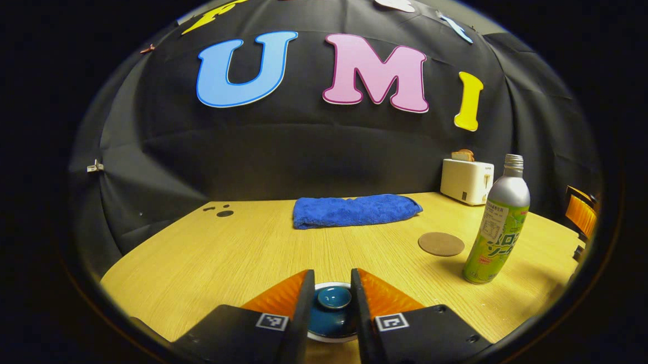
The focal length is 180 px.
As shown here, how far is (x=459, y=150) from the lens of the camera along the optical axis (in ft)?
1.644

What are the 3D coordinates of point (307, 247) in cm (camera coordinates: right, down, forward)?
(-3.1, 13.2, 29.2)

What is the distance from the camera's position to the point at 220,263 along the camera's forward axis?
0.731 feet

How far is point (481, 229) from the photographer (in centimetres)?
14.4

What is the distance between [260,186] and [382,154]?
396 mm

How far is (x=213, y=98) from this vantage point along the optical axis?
40.8 cm

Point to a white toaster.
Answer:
[467, 179]

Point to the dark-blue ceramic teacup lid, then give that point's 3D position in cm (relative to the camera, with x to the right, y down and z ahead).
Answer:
[334,297], at (0.6, 9.7, 10.4)

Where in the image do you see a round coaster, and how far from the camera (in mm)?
(440, 244), 250 mm

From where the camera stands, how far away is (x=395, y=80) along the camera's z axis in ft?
1.401

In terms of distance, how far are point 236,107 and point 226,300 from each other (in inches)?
20.46

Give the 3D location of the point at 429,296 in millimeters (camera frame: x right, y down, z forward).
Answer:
(124, 153, 140)

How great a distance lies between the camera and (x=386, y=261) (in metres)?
0.233

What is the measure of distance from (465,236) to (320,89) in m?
0.545

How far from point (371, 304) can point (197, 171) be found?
62.9 centimetres

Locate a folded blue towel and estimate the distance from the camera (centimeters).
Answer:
[356,209], 42.1 centimeters

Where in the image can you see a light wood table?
(245, 249)

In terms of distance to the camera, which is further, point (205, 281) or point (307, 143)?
point (307, 143)

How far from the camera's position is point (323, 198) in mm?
555

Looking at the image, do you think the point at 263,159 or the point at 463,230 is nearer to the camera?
the point at 463,230

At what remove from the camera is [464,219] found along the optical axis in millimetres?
348

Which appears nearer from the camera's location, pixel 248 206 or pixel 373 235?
pixel 373 235
